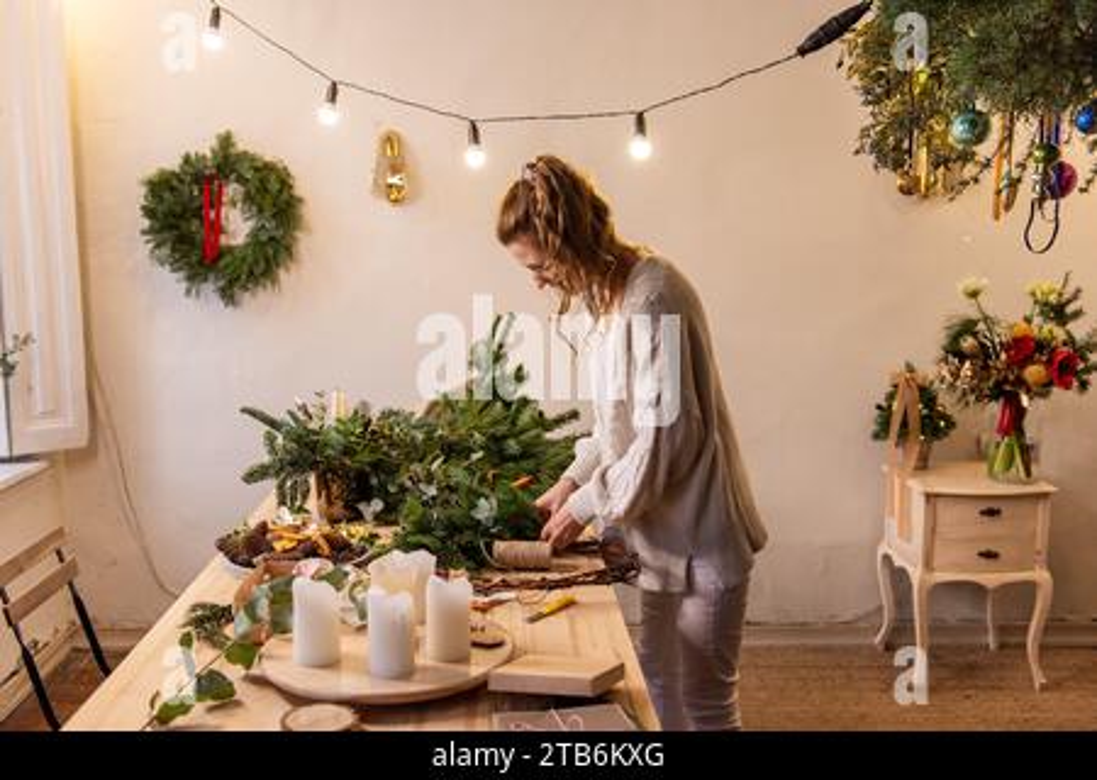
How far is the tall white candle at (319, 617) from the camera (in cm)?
170.0
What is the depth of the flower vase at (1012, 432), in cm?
365.7
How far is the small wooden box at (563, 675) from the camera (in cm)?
163.1
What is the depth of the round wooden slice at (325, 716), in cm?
153.1
